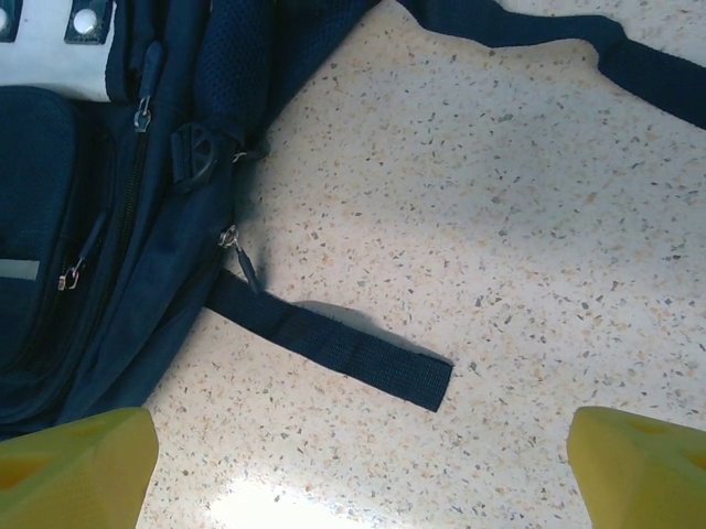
Is the camera more than 50 centimeters away from the loose dark strap at (331, 344)? Answer: No
how far the point at (93, 460) from the loose dark strap at (331, 344) Answer: Approximately 16.3 centimeters
What's the depth of the point at (490, 375) in this frame? Answer: Approximately 20.7 centimeters
So how far away from us is the point at (102, 486) in this picture? Answer: Approximately 7.7 centimeters
What distance is the point at (95, 196) from the camera at? Answer: Approximately 25.2 centimeters
Is the point at (93, 460) out past 5 centimeters from the camera? Answer: Yes
Work out how far the point at (570, 137) is from the camera's viewpoint. Answer: Approximately 21.0 centimeters
